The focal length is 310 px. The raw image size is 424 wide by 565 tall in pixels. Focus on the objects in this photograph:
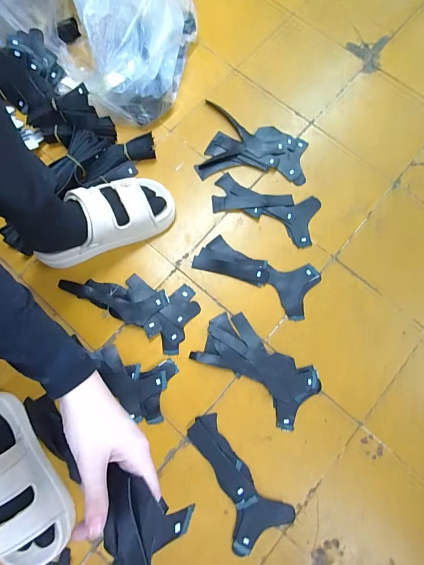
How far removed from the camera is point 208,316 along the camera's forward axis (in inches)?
21.32

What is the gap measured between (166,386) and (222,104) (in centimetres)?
54.3

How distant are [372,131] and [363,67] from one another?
14.4 centimetres

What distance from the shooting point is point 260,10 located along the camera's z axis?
664 mm

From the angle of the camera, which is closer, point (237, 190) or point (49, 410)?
point (49, 410)

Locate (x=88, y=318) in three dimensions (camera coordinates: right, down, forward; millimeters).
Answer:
(-211, 62, 539)

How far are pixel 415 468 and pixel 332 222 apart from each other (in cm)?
42.2

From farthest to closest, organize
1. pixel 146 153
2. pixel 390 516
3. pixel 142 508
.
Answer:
pixel 146 153 > pixel 390 516 > pixel 142 508

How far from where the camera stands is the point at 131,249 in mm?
572

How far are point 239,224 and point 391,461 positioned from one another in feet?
1.51

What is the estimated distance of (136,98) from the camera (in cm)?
57.6

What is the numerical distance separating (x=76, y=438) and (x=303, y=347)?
0.37m

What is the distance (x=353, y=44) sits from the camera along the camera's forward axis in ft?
2.12

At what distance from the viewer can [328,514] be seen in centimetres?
47.5

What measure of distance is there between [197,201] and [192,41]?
13.72 inches

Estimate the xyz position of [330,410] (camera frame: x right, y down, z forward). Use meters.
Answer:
(0.191, 0.206, 0.505)

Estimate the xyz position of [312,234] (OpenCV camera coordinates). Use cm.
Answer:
(18.3, -8.7, 57.5)

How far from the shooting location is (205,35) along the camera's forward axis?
0.65 m

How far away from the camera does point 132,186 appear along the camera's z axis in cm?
53.0

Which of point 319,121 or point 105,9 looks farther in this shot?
point 319,121

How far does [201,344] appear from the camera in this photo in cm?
53.1

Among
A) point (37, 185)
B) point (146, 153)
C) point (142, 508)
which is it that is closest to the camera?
point (142, 508)

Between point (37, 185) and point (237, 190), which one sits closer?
point (37, 185)
